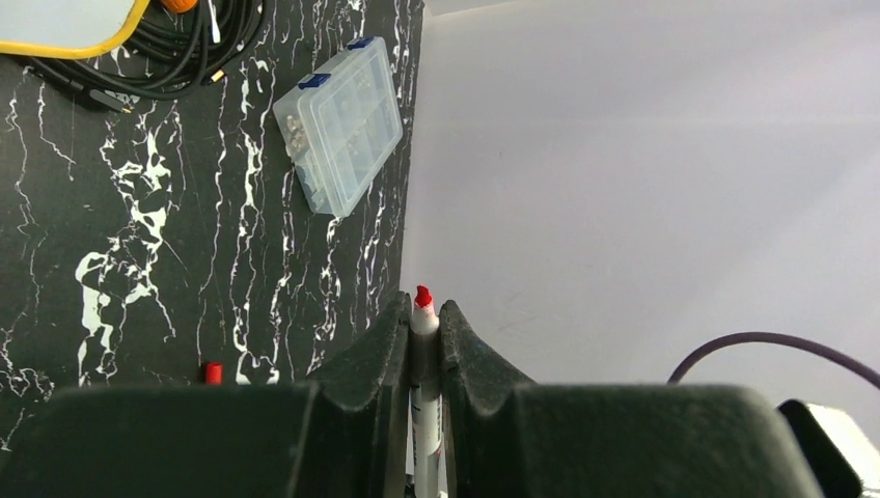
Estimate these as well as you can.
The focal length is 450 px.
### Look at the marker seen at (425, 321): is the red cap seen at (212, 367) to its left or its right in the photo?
left

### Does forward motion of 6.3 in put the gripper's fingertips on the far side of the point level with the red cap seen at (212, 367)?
yes

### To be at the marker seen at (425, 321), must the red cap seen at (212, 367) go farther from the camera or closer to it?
closer

